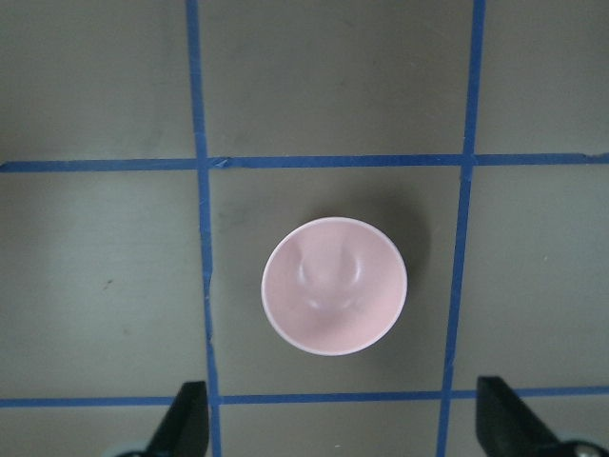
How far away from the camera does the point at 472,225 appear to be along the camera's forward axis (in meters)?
0.403

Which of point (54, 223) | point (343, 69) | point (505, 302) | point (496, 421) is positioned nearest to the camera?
point (496, 421)

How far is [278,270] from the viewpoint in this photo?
380mm

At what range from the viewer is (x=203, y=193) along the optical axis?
0.390 meters

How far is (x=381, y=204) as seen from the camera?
397 millimetres

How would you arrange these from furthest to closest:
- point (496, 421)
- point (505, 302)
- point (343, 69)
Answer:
point (505, 302) > point (343, 69) > point (496, 421)

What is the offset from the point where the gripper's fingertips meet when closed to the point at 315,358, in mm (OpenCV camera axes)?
(-3, 68, 273)

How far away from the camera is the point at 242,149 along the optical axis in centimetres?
38.1

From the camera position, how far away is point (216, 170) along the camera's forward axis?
0.385 metres

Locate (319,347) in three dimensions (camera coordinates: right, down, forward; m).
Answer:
(0.011, 0.100, 0.376)

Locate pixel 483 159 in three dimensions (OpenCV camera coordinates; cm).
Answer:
(15.7, -6.2, 38.8)

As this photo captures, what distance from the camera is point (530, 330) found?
43.0 centimetres

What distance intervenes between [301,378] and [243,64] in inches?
11.69

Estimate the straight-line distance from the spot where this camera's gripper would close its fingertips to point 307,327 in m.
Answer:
0.230

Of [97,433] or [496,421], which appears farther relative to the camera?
[97,433]

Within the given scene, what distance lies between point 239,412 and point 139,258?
0.184 meters

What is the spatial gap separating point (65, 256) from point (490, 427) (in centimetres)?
38.5

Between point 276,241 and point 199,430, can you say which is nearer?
point 199,430

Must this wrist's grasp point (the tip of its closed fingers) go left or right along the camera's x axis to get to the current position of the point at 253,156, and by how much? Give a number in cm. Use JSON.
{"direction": "left", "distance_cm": 5.7}

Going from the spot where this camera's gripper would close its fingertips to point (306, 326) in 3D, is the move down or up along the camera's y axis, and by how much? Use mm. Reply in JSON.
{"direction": "down", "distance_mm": 27}

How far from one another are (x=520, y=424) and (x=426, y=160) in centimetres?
29.8

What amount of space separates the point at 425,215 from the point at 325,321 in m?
0.132

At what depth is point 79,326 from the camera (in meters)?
0.418

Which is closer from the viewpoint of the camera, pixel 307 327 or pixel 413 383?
pixel 307 327

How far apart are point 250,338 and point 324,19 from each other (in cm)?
29.1

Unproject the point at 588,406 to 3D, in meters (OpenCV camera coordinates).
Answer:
(0.291, 0.181, 0.452)

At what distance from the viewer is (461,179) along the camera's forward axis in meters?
0.392
